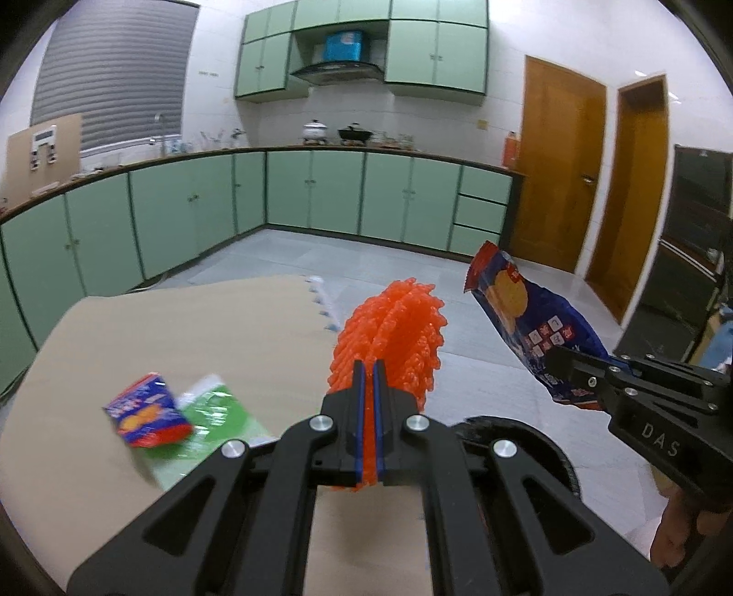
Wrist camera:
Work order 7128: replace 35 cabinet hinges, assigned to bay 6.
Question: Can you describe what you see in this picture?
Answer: A gripper holds a bumpy orange-red object over a beige table with snack-style packets on it, while another black gripper holds a blue packet, in a kitchen with pale green cabinets.

Question: Is it point column 412, row 105 or the green wrapper seen at column 216, row 422 that's farther from the camera?
Answer: point column 412, row 105

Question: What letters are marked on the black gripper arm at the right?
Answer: DAS

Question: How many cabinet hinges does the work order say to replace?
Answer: The work order says to replace 35 cabinet hinges.

Question: Find out if the point seen at column 321, row 298 is farther than 74 centimetres from the camera
Answer: nope

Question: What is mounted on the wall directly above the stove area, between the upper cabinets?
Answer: A dark range hood with a blue upper part is mounted between the upper cabinets.

